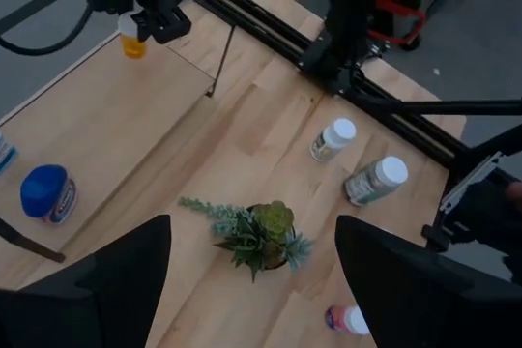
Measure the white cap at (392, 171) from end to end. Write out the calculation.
True span: about 5.1 cm
Edge pixels: (383, 158), (400, 184)
Span in pixels = sqrt((400 - 383)^2 + (184 - 158)^2) = 31 px
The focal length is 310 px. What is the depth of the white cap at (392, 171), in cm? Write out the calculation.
Distance = focal length * true span / span in pixels = 310 * 5.1 / 31 = 51.0 cm
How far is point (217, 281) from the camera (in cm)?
50.4
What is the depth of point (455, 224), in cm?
74.0
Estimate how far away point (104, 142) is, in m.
0.499
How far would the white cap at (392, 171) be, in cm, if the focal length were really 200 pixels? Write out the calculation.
Distance = focal length * true span / span in pixels = 200 * 5.1 / 31 = 32.9 cm
